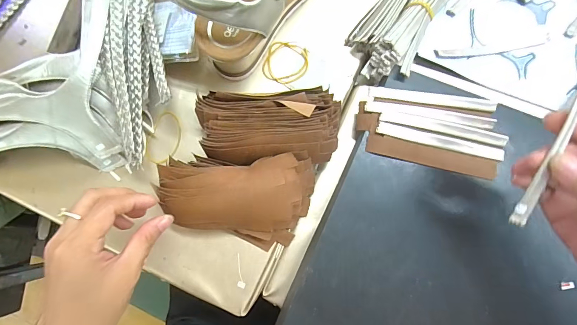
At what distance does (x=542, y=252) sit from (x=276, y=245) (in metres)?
0.25

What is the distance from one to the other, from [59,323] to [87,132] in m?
0.18

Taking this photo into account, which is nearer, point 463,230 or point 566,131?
point 566,131

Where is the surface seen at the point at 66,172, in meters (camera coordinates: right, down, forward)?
(-0.244, 0.011, 0.349)

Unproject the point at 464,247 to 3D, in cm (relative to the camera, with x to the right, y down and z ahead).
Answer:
(16.9, 8.3, 32.7)

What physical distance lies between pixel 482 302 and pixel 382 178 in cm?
14.7

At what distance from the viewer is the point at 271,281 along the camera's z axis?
336 mm

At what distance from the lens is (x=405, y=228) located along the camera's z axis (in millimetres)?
326

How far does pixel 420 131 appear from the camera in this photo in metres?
0.33

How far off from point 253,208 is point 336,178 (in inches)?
4.05

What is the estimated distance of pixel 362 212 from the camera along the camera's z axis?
0.33 meters

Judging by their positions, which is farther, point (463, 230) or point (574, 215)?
point (463, 230)

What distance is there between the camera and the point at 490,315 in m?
0.32

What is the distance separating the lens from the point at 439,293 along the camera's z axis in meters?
0.32

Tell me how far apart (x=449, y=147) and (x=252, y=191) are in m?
0.20

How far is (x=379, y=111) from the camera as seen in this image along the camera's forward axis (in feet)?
1.09

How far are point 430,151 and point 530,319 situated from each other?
0.588ft

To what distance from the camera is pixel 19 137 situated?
0.31m

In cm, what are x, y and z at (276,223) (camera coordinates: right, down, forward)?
(-1.3, 5.8, 31.2)

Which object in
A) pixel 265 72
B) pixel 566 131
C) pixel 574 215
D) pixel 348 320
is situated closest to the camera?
pixel 566 131

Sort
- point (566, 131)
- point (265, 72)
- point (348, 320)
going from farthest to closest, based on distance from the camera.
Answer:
point (265, 72)
point (348, 320)
point (566, 131)

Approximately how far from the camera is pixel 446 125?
1.101 ft

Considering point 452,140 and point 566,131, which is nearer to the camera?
point 566,131
